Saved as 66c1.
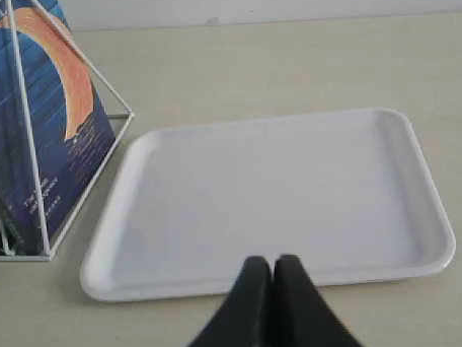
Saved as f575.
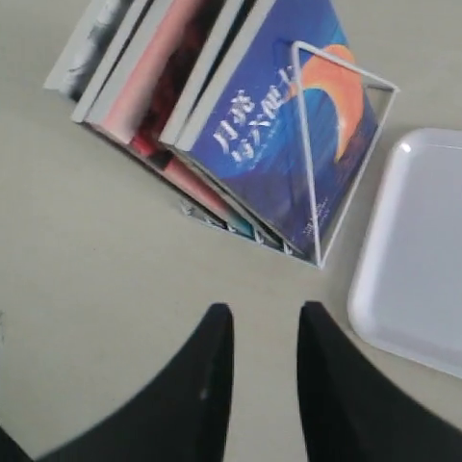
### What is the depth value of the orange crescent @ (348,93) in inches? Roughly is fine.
15

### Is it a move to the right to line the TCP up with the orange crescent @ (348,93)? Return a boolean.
True

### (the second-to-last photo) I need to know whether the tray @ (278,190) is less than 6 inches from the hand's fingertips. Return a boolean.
False

